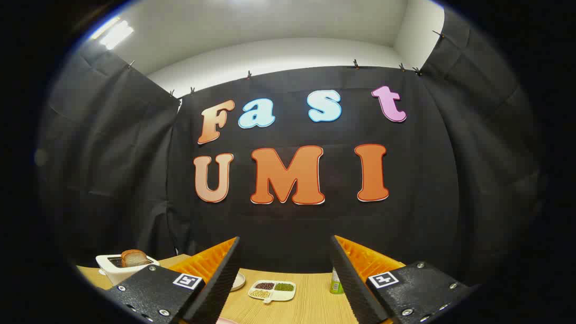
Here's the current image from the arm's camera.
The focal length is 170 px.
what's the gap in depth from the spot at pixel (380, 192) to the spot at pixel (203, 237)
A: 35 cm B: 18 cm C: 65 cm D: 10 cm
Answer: B
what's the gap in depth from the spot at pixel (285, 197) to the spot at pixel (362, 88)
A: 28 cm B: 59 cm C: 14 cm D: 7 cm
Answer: C
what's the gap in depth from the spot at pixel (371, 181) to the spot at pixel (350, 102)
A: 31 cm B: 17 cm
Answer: B
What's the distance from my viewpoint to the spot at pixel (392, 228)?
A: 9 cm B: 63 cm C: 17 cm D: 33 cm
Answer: B
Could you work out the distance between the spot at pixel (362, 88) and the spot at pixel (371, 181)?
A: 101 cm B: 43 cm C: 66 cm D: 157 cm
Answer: C
